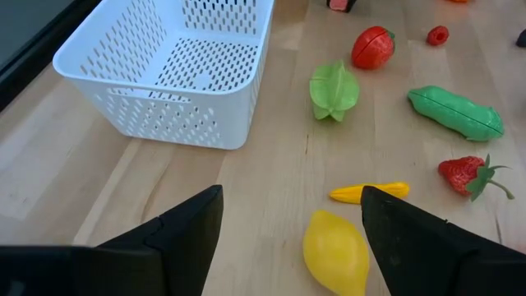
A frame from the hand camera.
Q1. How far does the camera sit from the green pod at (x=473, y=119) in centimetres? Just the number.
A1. 25.0

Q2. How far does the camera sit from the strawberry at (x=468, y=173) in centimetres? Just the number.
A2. 21.9

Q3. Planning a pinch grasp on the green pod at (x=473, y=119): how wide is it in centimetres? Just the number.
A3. 3.1

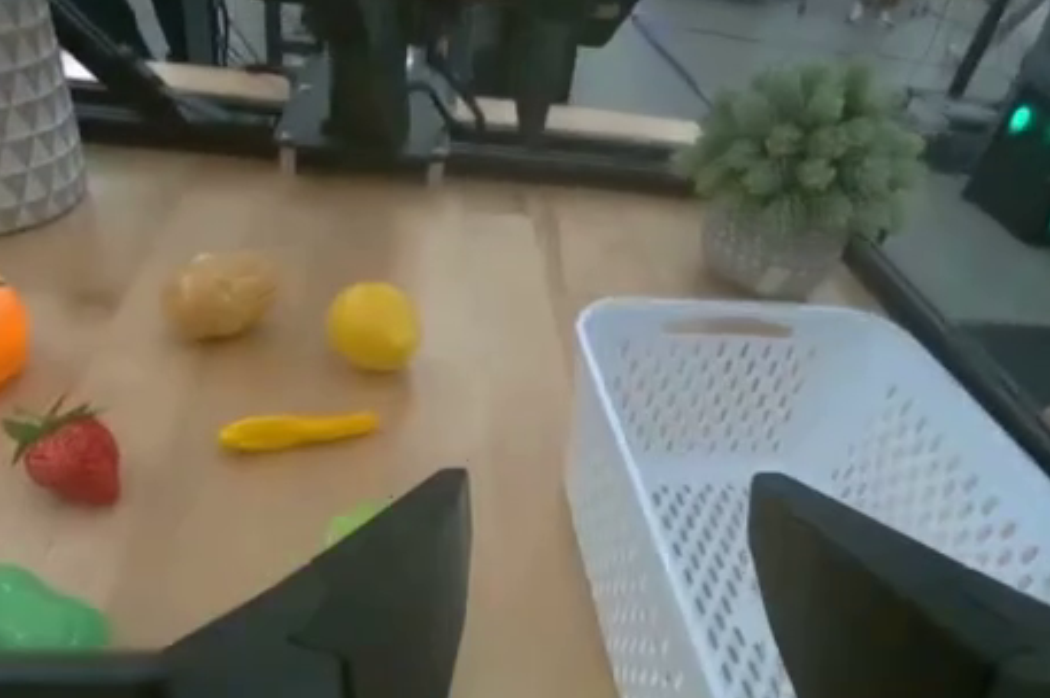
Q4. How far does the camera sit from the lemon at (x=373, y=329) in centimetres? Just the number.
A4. 35.7

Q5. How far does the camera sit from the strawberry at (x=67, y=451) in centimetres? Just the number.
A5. 27.8

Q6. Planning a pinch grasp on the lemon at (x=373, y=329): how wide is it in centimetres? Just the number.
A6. 4.4

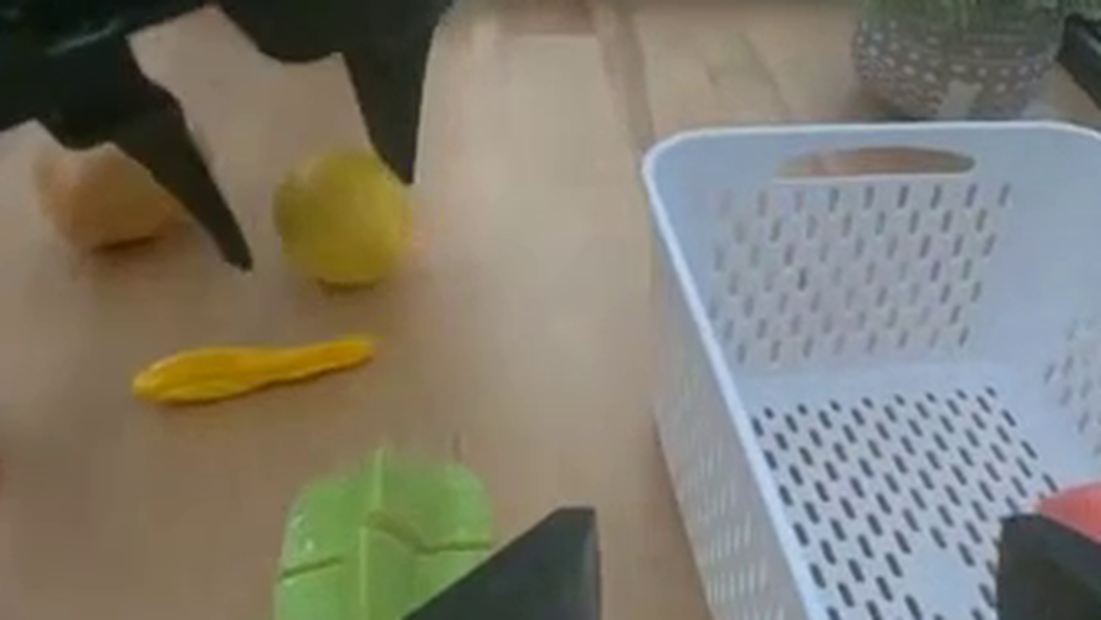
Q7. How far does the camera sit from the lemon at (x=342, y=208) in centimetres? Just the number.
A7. 34.2

